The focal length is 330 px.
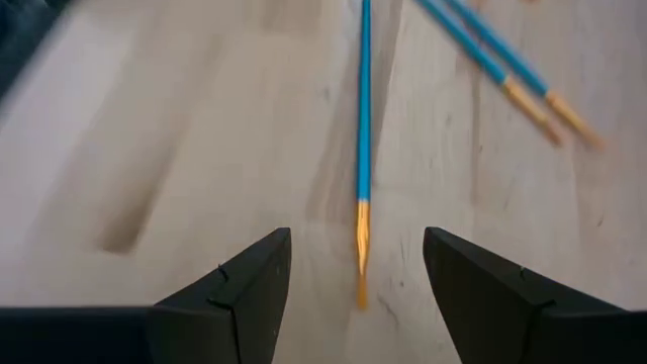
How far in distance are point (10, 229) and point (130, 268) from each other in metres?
0.056

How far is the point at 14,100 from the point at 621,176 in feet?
0.973

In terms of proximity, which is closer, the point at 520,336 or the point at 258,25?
the point at 520,336

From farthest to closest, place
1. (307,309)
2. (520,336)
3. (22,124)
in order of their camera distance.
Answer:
(22,124), (307,309), (520,336)

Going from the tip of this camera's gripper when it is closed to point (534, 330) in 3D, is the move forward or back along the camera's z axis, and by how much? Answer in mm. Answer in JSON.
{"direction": "back", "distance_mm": 51}

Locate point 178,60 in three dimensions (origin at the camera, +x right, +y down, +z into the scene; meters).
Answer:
(-0.077, -0.065, 0.171)

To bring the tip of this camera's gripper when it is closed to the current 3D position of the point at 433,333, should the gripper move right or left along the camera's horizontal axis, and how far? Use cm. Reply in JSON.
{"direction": "right", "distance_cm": 3.2}

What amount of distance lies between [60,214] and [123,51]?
9.0 centimetres

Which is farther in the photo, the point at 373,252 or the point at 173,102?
the point at 173,102

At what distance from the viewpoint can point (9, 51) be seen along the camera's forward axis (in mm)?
168

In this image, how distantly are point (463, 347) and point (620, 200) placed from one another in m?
0.126

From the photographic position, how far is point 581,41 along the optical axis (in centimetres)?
18.4

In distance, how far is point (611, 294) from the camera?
134mm

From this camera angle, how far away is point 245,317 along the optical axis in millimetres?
64

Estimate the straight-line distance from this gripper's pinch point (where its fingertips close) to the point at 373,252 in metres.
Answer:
0.033

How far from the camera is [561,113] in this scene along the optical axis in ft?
0.545

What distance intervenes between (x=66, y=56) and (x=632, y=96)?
300mm

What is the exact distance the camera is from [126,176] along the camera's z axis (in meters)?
0.147

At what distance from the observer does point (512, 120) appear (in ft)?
0.535

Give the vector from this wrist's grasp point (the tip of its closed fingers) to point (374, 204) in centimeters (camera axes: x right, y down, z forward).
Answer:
(1.2, -0.9, 3.6)

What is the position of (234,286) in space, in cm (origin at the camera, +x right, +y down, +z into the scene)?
(-1.8, 2.1, 6.5)

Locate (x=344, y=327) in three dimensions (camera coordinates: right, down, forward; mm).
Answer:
(8, 57, 128)

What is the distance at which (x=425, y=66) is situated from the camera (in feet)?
0.571

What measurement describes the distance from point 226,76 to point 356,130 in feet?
0.239

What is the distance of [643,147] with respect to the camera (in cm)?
16.0

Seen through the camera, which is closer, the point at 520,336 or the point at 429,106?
the point at 520,336

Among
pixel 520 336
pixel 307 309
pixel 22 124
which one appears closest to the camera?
pixel 520 336
